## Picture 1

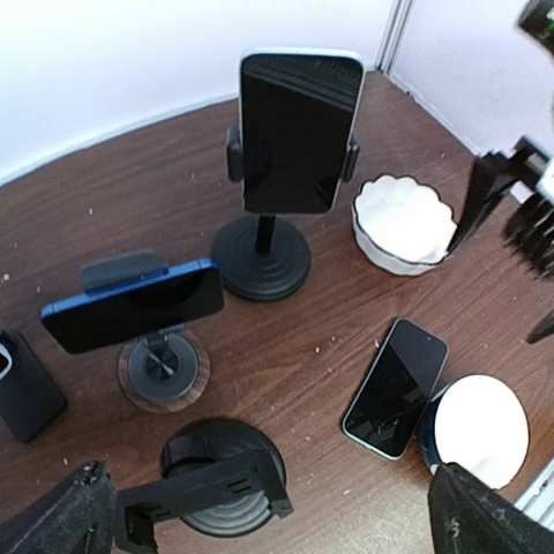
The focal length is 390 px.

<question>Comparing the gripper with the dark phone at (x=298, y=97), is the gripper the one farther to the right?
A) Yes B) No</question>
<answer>B</answer>
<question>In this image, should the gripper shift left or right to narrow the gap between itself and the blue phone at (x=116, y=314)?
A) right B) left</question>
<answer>B</answer>
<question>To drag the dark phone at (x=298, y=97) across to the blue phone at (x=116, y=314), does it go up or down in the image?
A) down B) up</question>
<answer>A</answer>
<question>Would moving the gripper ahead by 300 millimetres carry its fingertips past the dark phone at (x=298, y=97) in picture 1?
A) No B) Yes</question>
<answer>B</answer>
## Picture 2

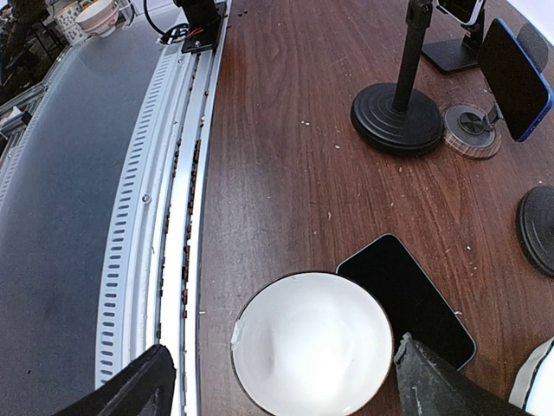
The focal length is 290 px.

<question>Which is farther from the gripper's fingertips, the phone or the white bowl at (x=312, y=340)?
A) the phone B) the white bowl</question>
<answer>A</answer>
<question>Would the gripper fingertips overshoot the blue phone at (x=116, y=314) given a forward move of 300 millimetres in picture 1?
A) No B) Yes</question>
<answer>B</answer>
